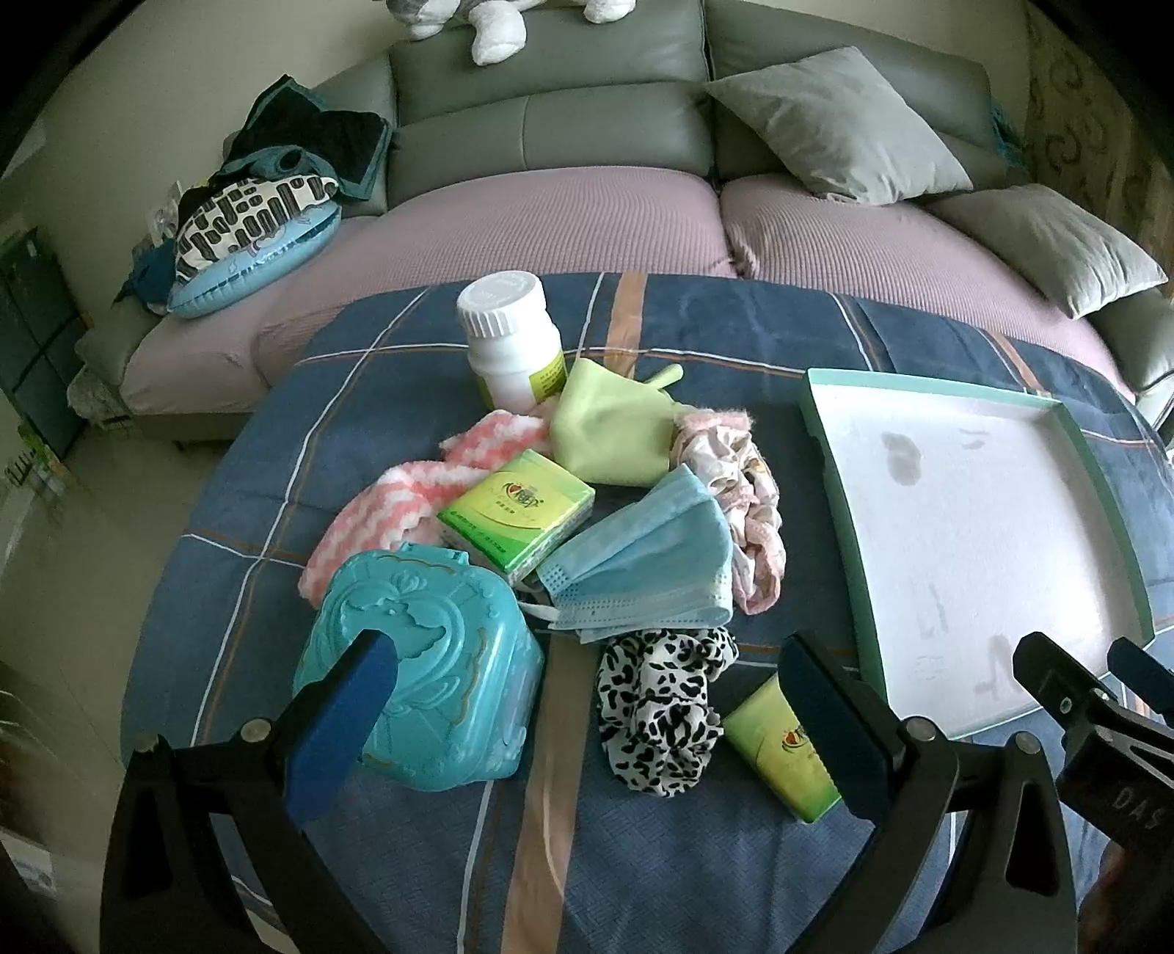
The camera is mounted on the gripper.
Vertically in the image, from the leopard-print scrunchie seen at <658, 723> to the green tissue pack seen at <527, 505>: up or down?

up

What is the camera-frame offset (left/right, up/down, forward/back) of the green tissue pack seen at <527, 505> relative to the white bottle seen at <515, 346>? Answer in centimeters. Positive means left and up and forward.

[-1.3, -8.7, -3.4]

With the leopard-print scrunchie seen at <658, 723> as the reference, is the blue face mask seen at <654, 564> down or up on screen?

up

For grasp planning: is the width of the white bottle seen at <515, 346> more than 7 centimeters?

no

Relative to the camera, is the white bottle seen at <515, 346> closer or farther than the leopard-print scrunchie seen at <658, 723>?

farther

